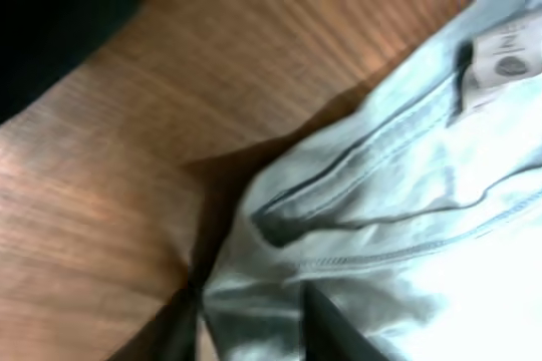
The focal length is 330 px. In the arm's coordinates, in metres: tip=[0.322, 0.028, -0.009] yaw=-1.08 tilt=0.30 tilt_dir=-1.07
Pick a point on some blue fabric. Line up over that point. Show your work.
Blue fabric: at (252, 326)
Going straight down, the gripper lands at: (246, 291)
Error right in the image ≈ 0.001 m
Error up in the image ≈ -0.013 m
Image right, in the arm's axes = (cos(yaw), sin(yaw)) = (cos(-1.08), sin(-1.08)) = (0.471, -0.882)
Image up, in the arm's axes = (-sin(yaw), cos(yaw)) = (0.882, 0.471)
Move = error right · image right + error up · image up = 0.001 · (0.471, -0.882) + (-0.013) · (0.882, 0.471) = (-0.011, -0.007) m
New position = tip + move = (0.322, 0.028) + (-0.011, -0.007) = (0.311, 0.021) m
Length of the move = √((-0.011)² + (-0.007)²) = 0.013 m
Already lined up (within 0.02 m)? 0.013 < 0.02, so yes
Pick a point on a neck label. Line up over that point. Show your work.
Neck label: at (498, 60)
Going straight down, the gripper lands at: (246, 291)
Error right in the image ≈ 0.061 m
Error up in the image ≈ 0.065 m
Image right, in the arm's axes = (cos(yaw), sin(yaw)) = (cos(-1.08), sin(-1.08)) = (0.471, -0.882)
Image up, in the arm's axes = (-sin(yaw), cos(yaw)) = (0.882, 0.471)
Move = error right · image right + error up · image up = 0.061 · (0.471, -0.882) + 0.065 · (0.882, 0.471) = (0.086, -0.023) m
New position = tip + move = (0.322, 0.028) + (0.086, -0.023) = (0.408, 0.005) m
Length of the move = √(0.086² + (-0.023)²) = 0.089 m
Already lined up (within 0.02 m)? 0.089 ≥ 0.02, so no
